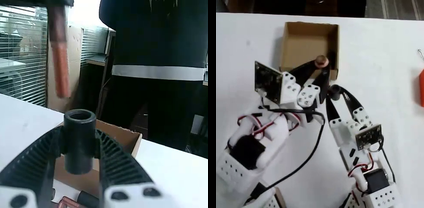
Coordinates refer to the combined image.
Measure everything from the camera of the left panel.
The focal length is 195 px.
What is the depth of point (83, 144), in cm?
12.6
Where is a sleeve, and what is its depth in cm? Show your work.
Position in the image: (80, 140)
Edge pixels: (78, 109), (78, 174)
Size in the image = 174 - 109 = 65 px
True size ~ 4.5 cm
Depth = focal length * true size / size in the image = 195 * 4.5 / 65 = 13.5 cm
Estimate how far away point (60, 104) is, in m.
1.310
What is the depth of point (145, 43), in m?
0.707
